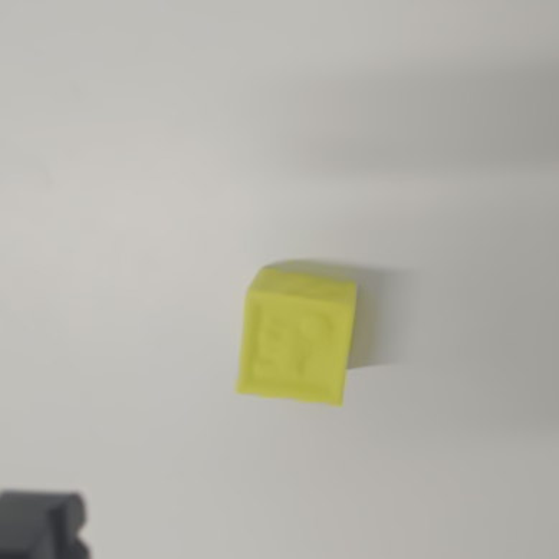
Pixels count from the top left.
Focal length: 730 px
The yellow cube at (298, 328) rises 52 mm from the work surface.
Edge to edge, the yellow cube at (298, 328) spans 53 mm.
